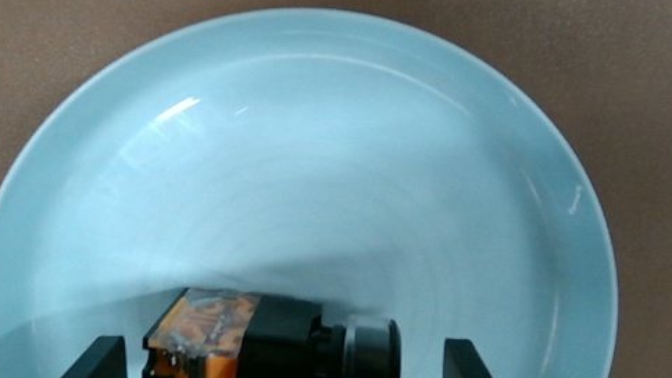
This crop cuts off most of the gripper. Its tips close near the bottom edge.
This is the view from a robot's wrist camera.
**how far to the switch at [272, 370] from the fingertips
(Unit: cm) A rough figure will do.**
3 cm from the fingertips.

